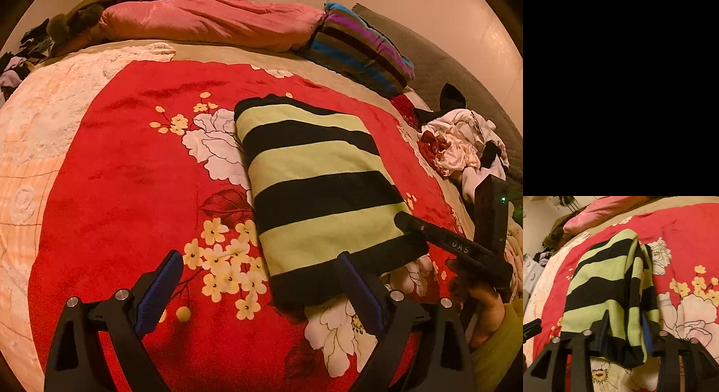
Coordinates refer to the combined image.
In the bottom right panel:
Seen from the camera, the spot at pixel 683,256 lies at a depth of 18 cm.
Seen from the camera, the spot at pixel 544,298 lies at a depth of 45 cm.
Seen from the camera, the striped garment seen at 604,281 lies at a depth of 14 cm.
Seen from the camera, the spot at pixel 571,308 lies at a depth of 17 cm.
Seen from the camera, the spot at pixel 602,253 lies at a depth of 19 cm.
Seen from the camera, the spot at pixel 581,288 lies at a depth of 17 cm.
